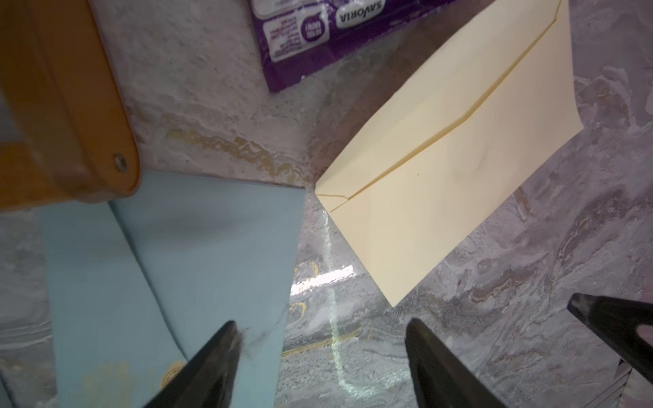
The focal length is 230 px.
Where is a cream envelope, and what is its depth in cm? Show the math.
Pixel: (481, 114)
Opposite edges: (348, 242), (569, 32)
Span in pixels = √((569 - 348)² + (242 - 32)²) = 305 px
Physical span ≈ 22.1 cm
Depth = focal length × physical span / span in pixels = 230 × 22.1 / 305 = 16.7 cm
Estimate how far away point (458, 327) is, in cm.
21.6
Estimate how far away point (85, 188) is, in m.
0.068
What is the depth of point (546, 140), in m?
0.191
